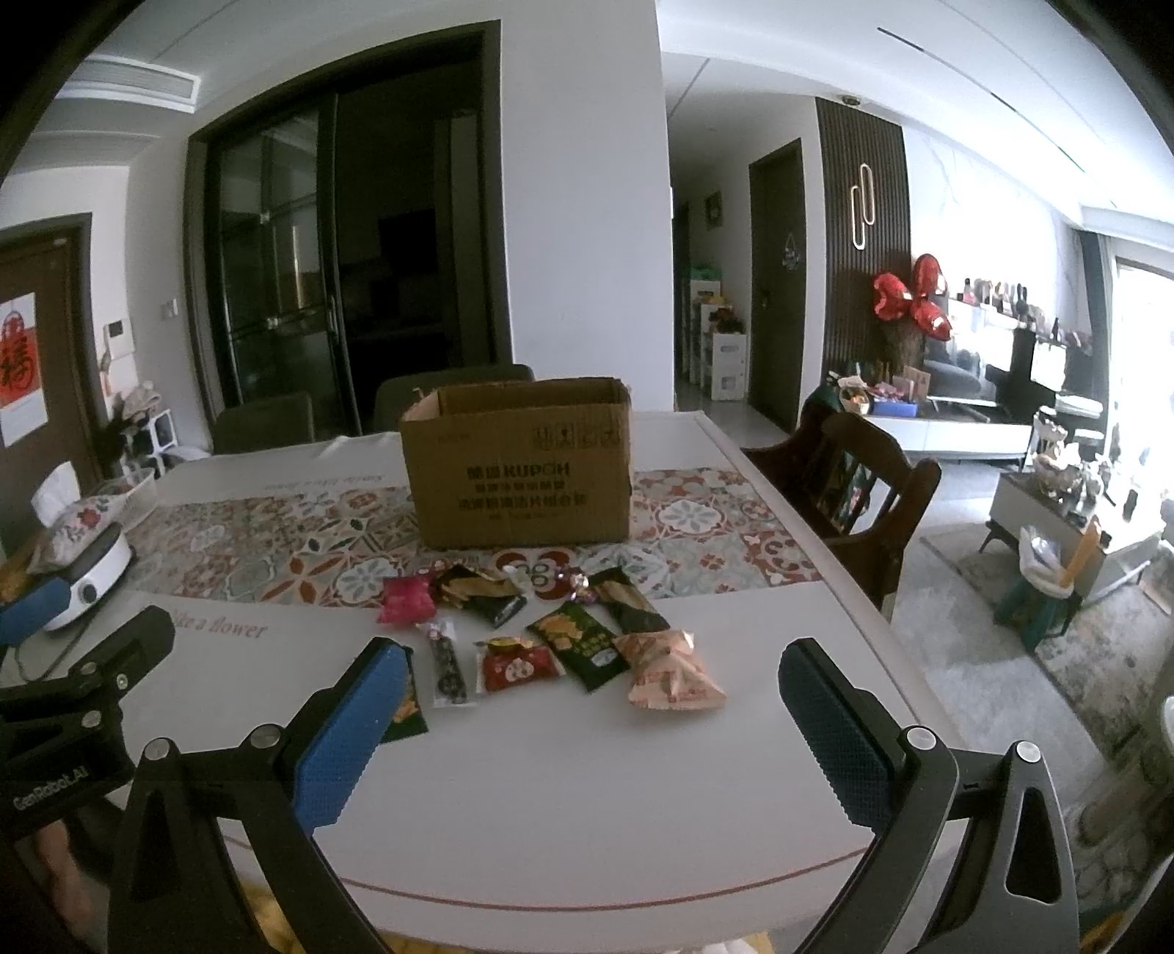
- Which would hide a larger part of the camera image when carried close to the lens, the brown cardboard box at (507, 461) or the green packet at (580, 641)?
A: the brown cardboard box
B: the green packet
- A
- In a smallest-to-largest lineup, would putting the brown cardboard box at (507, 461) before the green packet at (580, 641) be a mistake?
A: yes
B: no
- A
